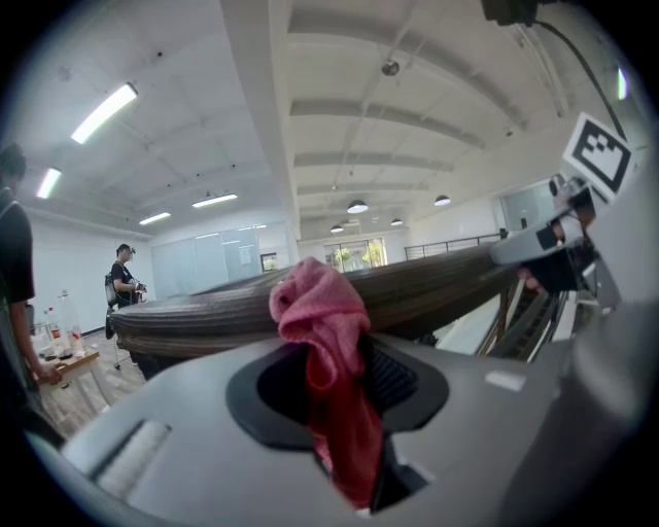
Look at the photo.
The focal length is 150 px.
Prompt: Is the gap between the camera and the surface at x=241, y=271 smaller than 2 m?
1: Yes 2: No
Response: 2: No

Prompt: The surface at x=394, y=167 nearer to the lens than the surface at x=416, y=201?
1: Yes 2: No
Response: 1: Yes

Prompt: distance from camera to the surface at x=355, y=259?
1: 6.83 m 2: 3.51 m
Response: 1: 6.83 m

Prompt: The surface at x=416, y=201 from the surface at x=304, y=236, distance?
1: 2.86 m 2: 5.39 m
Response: 2: 5.39 m

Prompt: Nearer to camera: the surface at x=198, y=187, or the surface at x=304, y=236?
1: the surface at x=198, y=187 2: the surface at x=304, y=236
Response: 1: the surface at x=198, y=187

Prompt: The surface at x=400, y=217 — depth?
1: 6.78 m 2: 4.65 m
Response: 1: 6.78 m

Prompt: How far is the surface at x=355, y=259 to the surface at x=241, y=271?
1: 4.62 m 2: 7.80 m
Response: 1: 4.62 m

